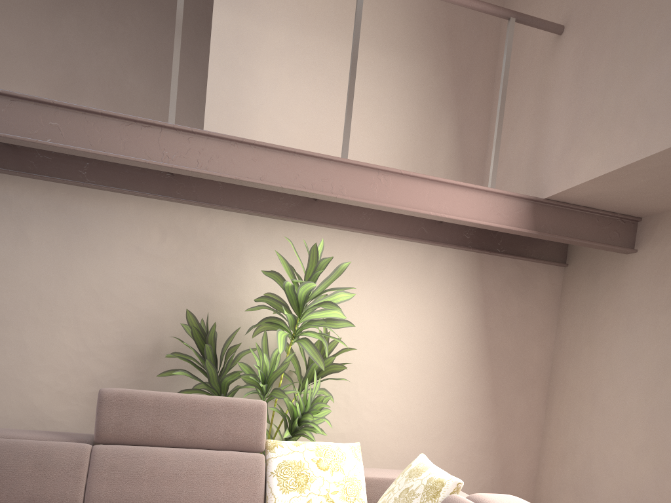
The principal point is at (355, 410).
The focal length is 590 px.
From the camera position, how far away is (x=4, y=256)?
337cm

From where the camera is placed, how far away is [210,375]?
3.27m

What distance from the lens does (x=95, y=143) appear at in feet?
9.19

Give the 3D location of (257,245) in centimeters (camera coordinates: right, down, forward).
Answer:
(-62, -103, 374)

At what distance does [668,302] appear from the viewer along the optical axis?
3366 mm

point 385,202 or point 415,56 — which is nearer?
point 385,202

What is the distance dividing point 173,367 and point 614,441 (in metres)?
2.78

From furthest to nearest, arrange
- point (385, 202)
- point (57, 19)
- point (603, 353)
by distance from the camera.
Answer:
point (57, 19), point (603, 353), point (385, 202)

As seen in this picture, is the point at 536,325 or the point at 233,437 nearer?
the point at 233,437

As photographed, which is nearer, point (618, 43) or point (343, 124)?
point (618, 43)

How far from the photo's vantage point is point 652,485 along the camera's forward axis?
133 inches

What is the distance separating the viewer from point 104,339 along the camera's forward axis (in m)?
3.56

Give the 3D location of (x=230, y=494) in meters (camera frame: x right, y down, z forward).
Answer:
(-0.58, 0.39, 2.77)

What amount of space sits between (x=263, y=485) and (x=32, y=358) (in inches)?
67.2

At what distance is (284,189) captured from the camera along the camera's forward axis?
10.0 feet

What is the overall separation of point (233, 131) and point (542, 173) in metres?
1.91

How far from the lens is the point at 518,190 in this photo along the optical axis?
12.2 ft

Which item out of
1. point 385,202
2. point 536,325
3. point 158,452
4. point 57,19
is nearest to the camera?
point 158,452

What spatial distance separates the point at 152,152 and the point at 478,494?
2226 millimetres

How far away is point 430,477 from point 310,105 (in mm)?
2646

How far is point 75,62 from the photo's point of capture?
4947mm

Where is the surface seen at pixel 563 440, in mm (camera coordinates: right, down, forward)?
(1466, 214, 4195)

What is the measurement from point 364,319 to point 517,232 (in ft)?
3.66
